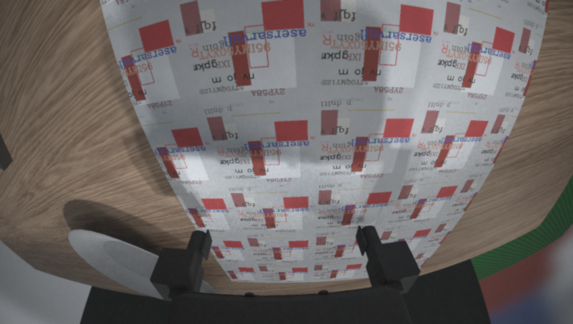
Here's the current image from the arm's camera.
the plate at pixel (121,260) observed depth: 0.222m
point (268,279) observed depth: 0.228m
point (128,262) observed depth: 0.222m
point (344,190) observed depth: 0.134m
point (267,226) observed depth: 0.159m
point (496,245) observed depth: 0.208m
